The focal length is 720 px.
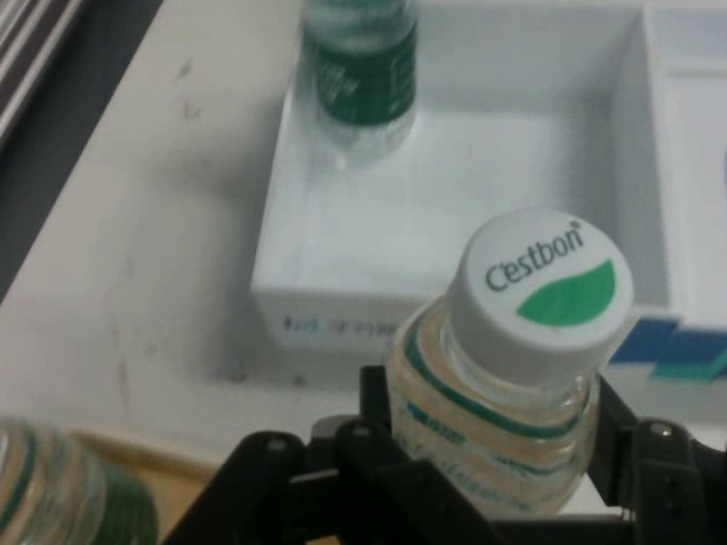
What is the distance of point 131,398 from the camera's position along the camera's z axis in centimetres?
40.1

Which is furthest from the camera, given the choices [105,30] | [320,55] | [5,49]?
[105,30]

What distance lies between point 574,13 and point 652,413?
229 millimetres

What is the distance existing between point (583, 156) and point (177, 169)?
10.17 inches

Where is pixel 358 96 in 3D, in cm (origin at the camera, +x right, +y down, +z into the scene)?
(-0.3, -9.9, 40.6)

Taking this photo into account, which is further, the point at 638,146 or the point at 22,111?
the point at 22,111

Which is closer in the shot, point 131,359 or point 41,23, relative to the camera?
point 131,359

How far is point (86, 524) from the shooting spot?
0.863ft

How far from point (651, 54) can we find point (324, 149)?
0.199 meters

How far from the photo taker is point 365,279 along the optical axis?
1.387ft

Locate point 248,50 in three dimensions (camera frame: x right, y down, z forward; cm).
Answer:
(-8.2, -15.7, 51.1)

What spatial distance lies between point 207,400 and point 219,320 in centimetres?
4.8

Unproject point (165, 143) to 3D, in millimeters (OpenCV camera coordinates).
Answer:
(-131, -86, 479)

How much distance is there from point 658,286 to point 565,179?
0.375 ft

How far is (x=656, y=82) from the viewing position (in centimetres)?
39.8

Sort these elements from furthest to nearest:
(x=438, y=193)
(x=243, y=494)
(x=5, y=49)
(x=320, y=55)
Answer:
1. (x=5, y=49)
2. (x=438, y=193)
3. (x=320, y=55)
4. (x=243, y=494)

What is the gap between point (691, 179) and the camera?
1.443 feet

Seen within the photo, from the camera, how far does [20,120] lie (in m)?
0.563

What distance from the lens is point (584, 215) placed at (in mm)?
433

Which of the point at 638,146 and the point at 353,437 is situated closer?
the point at 353,437

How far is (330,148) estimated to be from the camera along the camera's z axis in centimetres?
45.9

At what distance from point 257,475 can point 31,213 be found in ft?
1.550

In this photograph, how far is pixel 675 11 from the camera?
1.367 feet
